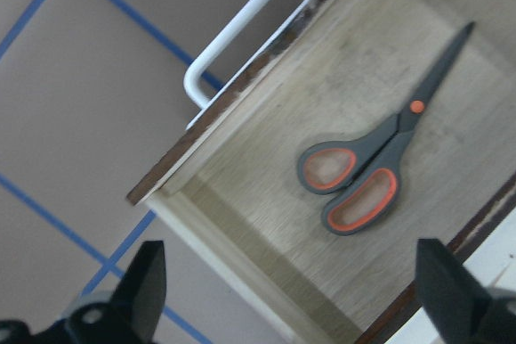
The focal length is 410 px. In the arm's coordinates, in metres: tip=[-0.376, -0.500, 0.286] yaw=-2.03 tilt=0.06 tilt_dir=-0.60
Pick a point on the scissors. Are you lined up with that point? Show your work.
Scissors: at (361, 166)
Where the gripper would land: (269, 192)
Gap right in the picture: about 0.073 m
Gap up in the picture: about 0.022 m
Picture right, in the arm's axes = (cos(yaw), sin(yaw)) = (cos(-2.03), sin(-2.03)) = (-0.443, -0.896)
Picture up, in the arm's axes = (-sin(yaw), cos(yaw)) = (0.896, -0.443)
Move = gap right * picture right + gap up * picture up = 0.073 * (-0.443, -0.896) + 0.022 * (0.896, -0.443) = (-0.013, -0.075) m
Target = tip + move = (-0.376, -0.500) + (-0.013, -0.075) = (-0.389, -0.575) m
Length of the move = sqrt((-0.013)^2 + (-0.075)^2) = 0.076 m
Lined up (within 0.02 m)? 0.076 >= 0.02, so no
